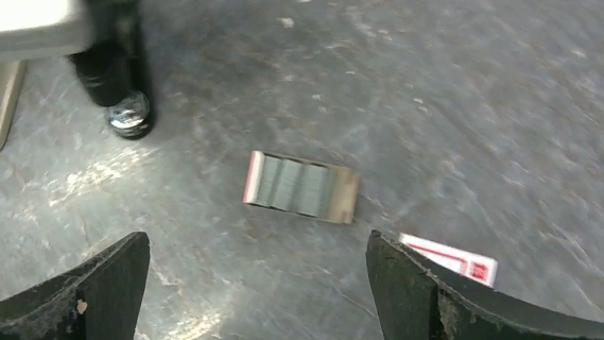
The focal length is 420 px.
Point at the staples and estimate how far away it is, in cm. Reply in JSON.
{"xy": [300, 188], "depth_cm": 29.7}
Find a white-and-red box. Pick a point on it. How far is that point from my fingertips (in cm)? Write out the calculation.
Where the fingertips would meet: at (256, 243), depth ≈ 14.9 cm
White-and-red box: at (449, 256), depth ≈ 28.8 cm
Ahead = object depth − fingertip depth = 28.8 − 14.9 = 13.9 cm
Right of the fingertips ≈ 13.3 cm
Down from the fingertips ≈ 2.6 cm
Distance = √(ahead² + right² + down²) = √(13.9² + 13.3² + 2.6²) = 19.4 cm
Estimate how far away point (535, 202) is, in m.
0.303
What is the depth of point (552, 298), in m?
0.295
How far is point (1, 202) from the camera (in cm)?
30.7
